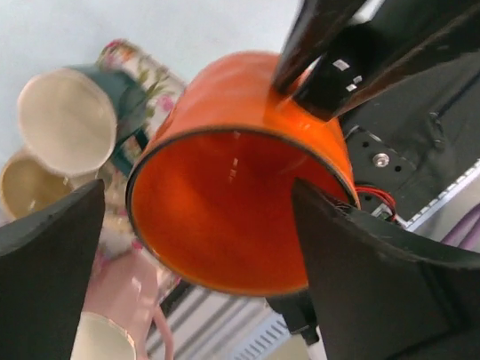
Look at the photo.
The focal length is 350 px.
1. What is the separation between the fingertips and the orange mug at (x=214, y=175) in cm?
approximately 4.3 centimetres
